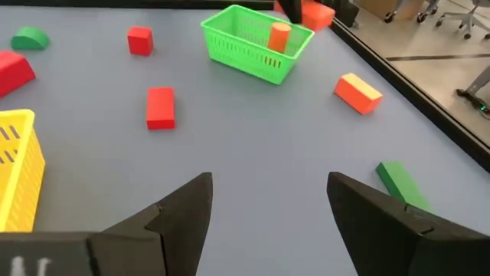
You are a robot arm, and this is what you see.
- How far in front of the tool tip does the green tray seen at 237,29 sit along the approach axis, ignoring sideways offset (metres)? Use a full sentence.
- The axial distance from the jaws to the green tray is 0.390 m.
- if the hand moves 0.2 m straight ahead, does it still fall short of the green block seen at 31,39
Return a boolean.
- True
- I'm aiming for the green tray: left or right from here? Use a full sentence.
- From the hand's current position, the green tray is to the left.
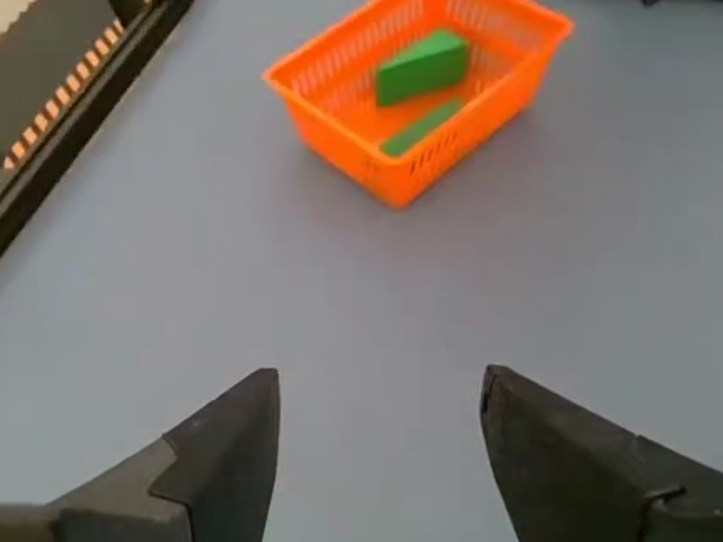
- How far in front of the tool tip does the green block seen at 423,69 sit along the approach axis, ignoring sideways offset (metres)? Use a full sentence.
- The axial distance from the jaws to the green block seen at 423,69 is 0.283 m.
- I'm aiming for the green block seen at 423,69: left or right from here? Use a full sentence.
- From the hand's current position, the green block seen at 423,69 is to the right.
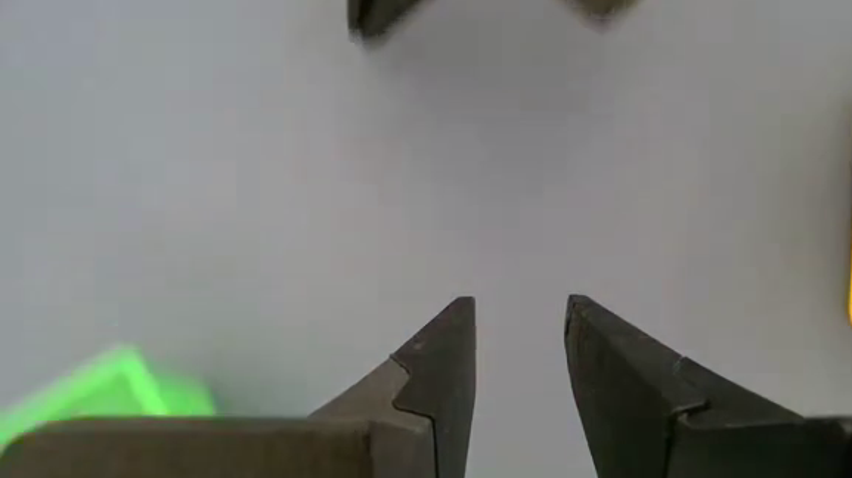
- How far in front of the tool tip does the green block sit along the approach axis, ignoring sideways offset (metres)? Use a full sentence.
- The axial distance from the jaws to the green block is 0.052 m.
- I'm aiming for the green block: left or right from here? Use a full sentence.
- From the hand's current position, the green block is to the left.
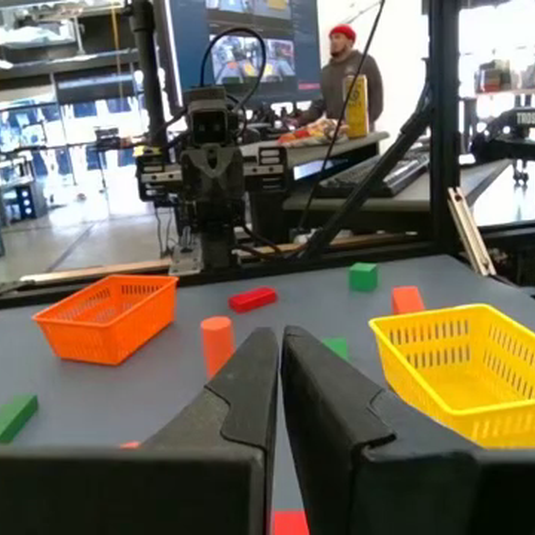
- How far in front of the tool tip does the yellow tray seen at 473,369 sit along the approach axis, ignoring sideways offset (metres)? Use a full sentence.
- The axial distance from the jaws to the yellow tray is 0.282 m.
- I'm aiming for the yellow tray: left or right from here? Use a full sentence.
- From the hand's current position, the yellow tray is to the right.
